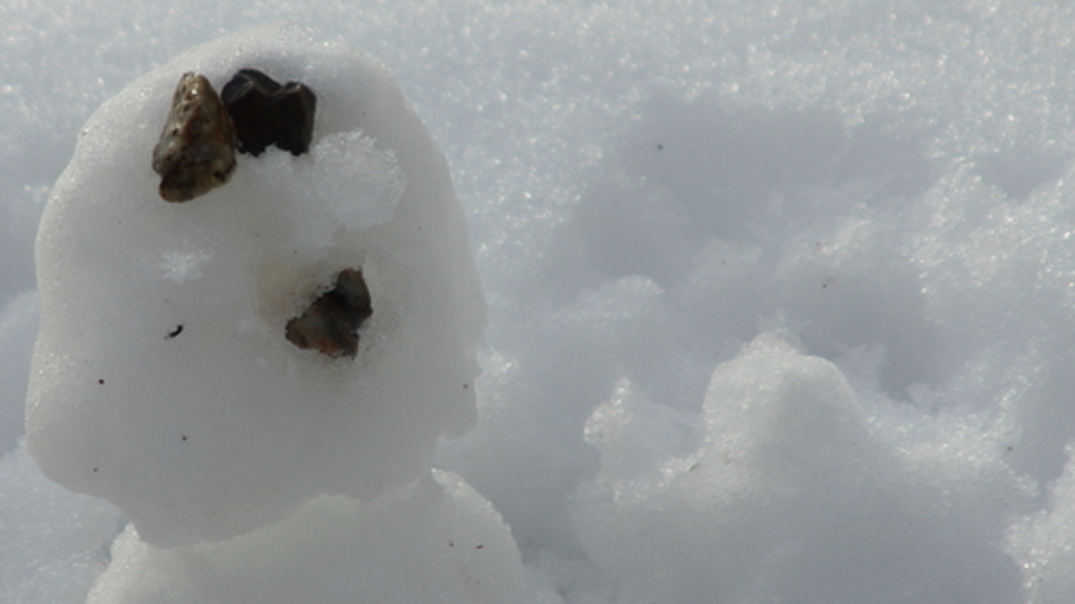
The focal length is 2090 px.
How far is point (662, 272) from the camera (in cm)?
44.7
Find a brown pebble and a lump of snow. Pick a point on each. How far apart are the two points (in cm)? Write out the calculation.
Brown pebble: at (195, 141), depth ≈ 33.0 cm
Lump of snow: at (254, 295), depth ≈ 34.3 cm
Gap across the image ≈ 2.6 cm
Depth gap = 34.3 - 33.0 = 1.3 cm
Total distance = √(gap across the image² + depth gap²) = √(2.6² + 1.3²) = 2.9 cm
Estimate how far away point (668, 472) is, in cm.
38.9
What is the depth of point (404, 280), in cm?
34.9
